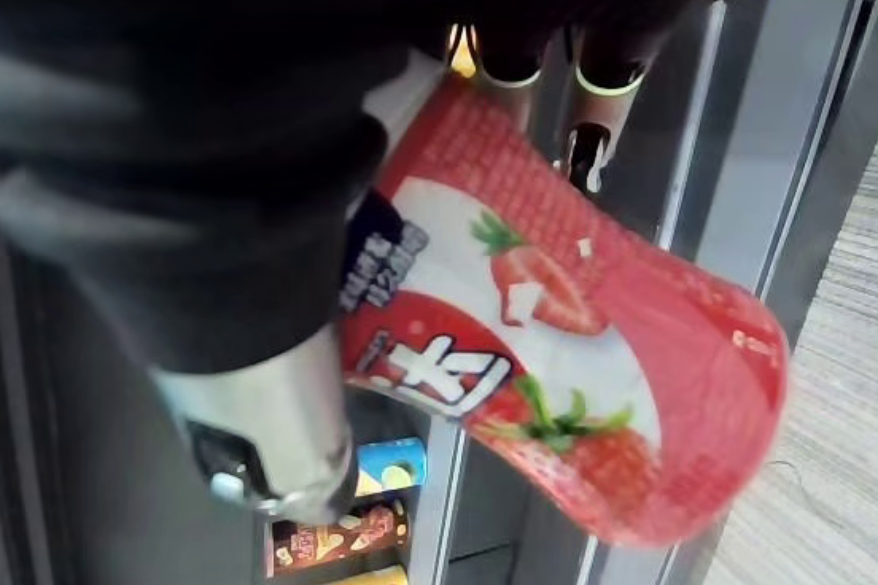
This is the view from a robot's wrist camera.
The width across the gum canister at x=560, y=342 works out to 5.1 centimeters.
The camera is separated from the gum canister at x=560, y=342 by 8.6 centimeters.
